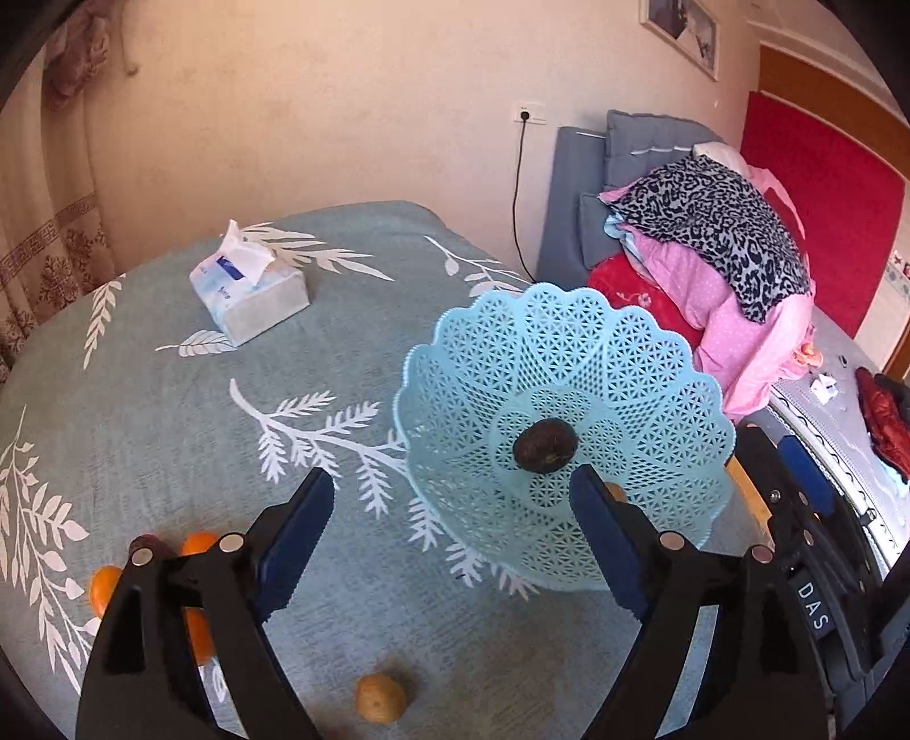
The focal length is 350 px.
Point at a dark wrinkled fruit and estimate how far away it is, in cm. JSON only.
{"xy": [547, 443], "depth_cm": 20.9}
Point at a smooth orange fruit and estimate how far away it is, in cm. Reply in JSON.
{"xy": [197, 543], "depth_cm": 14.0}
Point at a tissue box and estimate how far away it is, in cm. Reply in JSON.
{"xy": [244, 307], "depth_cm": 27.0}
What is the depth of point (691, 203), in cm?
100.5
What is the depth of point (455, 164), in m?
1.11
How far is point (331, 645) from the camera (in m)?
0.14
